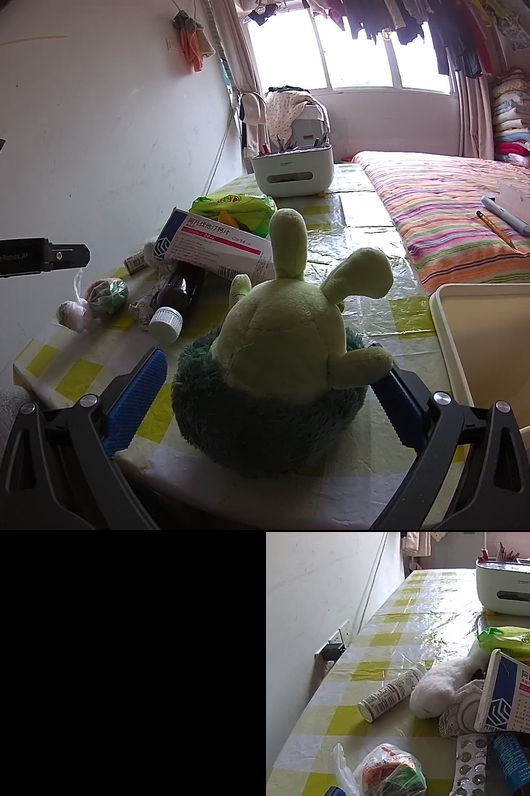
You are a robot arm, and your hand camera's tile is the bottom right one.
Is the camera closer to the point at 329,712 than to the knotted plastic bag at 379,793? True or false? false
Estimate how far from the lens the point at 469,657 is. Use millimetres. 301
Is the point at 370,588 more remote from the camera than the point at 527,709? True or false? true
Which of these is closer to the viewer: the point at 507,730 or the point at 443,578? point at 507,730
i need the depth for the point at 459,753
Use millimetres. 239
Estimate how far the point at 443,578 lies from the knotted plastic bag at 379,793 in the physical scene. Use millimetres. 838
